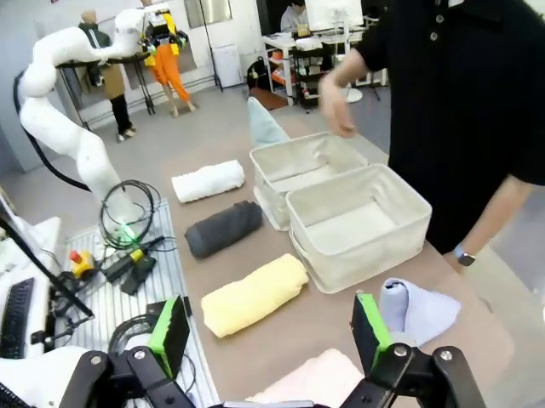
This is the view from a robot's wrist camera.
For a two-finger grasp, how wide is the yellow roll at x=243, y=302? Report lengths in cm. The yellow roll at x=243, y=302: about 9.0 centimeters.
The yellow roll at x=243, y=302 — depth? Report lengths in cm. Roughly 60.3 centimeters.
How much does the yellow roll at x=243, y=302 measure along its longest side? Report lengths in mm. About 238 millimeters.
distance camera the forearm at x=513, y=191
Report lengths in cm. It's 51.6 centimeters away.
